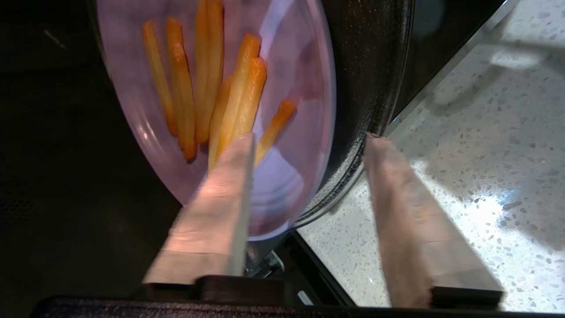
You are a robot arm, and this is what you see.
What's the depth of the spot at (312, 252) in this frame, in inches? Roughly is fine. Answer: around 10 inches
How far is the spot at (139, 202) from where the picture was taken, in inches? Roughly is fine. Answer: around 11 inches
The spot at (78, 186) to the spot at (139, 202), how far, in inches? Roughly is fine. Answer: around 2 inches
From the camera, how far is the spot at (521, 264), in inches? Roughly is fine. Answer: around 6 inches
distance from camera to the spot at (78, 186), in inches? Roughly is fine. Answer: around 11 inches
